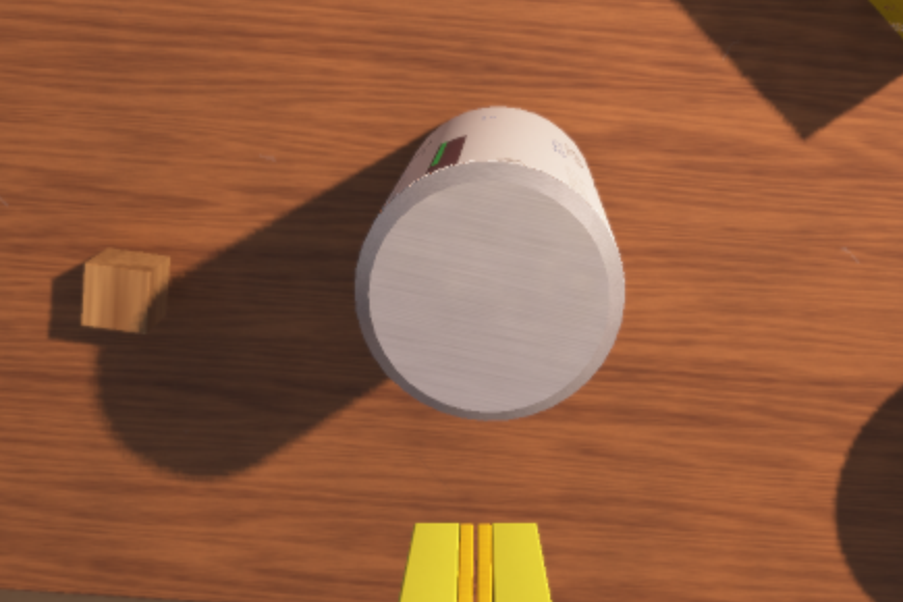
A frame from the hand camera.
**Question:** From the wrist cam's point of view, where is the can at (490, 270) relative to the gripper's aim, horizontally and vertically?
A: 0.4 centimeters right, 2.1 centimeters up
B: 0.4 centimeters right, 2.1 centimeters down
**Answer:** A: 0.4 centimeters right, 2.1 centimeters up

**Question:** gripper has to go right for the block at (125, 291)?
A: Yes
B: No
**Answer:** B: No

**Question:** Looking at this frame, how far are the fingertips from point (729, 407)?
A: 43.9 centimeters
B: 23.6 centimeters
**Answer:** B: 23.6 centimeters

